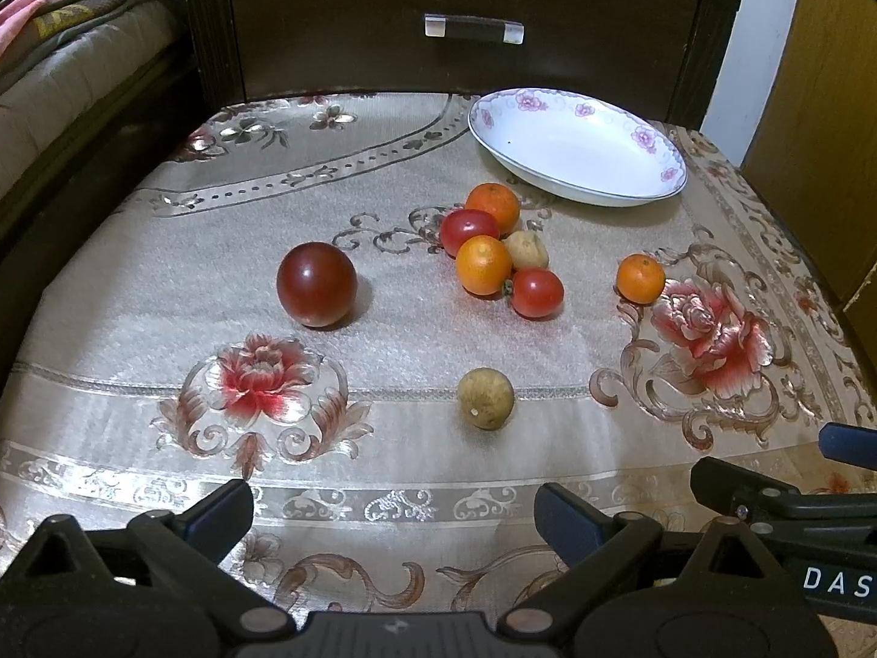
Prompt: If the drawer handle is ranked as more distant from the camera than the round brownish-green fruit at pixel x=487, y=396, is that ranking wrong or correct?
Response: Correct

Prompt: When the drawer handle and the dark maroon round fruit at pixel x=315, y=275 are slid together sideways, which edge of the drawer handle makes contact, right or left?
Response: Left

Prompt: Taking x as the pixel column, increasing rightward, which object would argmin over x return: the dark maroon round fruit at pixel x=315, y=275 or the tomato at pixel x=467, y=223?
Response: The dark maroon round fruit

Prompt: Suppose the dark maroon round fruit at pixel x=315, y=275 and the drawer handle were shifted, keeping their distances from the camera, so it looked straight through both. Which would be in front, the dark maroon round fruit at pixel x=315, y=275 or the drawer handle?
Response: The dark maroon round fruit

